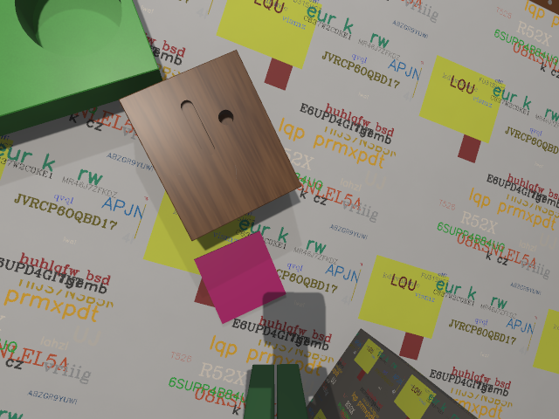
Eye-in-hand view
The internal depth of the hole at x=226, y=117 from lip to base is 11 millimetres.
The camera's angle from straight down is 11 degrees.
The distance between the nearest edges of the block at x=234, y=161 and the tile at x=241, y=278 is 14 millimetres.
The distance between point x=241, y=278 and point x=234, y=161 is 83 millimetres.
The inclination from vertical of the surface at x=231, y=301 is 90 degrees.
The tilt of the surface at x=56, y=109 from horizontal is 90 degrees.
